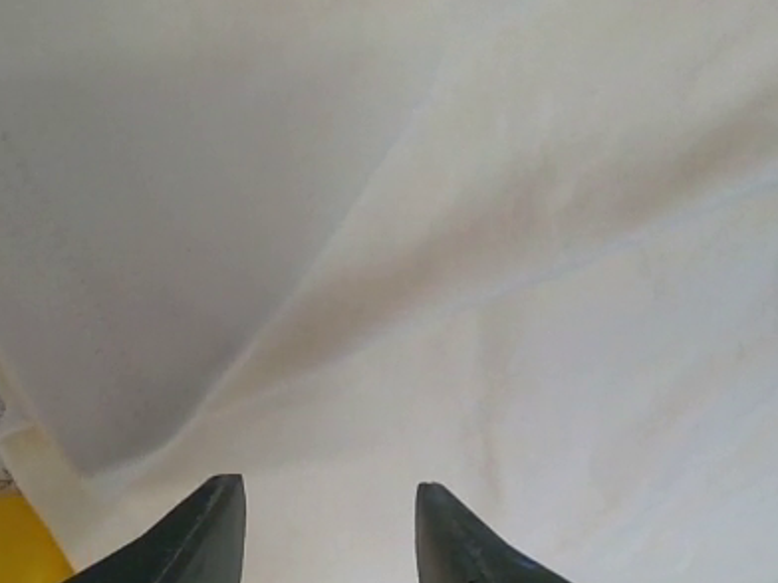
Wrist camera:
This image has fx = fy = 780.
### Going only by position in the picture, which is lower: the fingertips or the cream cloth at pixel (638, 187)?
the fingertips

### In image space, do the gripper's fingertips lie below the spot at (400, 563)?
no

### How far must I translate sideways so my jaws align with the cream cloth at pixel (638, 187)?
6.7 cm to the right

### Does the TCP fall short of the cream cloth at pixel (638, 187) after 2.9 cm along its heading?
yes

